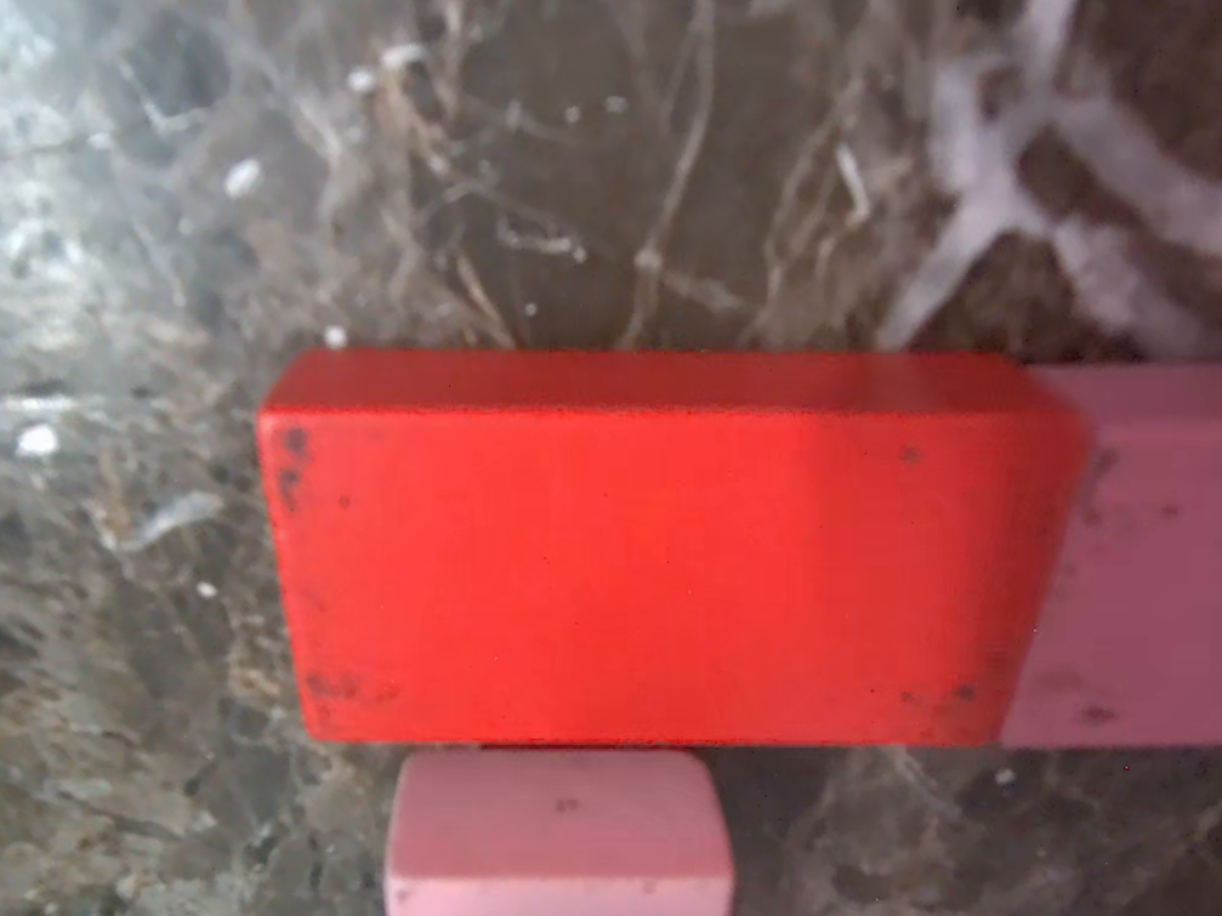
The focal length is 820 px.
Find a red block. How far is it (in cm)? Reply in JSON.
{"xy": [594, 550], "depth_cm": 6.4}
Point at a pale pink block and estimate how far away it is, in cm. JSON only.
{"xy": [562, 872], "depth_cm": 6.9}
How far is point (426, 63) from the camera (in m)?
0.062
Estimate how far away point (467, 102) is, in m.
0.063
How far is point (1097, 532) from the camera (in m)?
0.063
